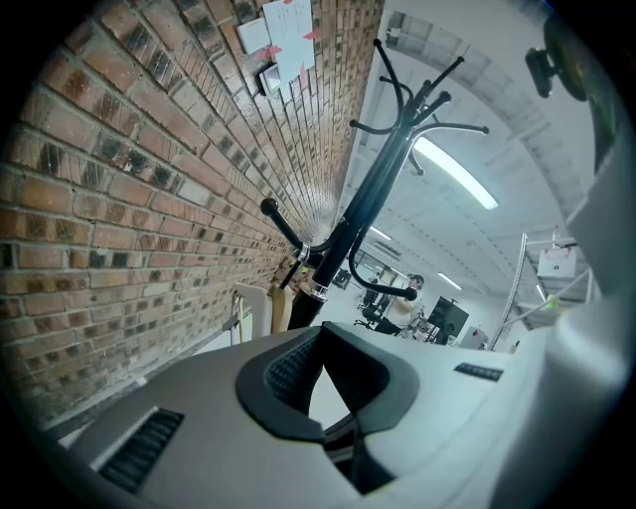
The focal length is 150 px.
At which pixel can you see a rack, and how far away, in m? <368, 193>, 0.23 m
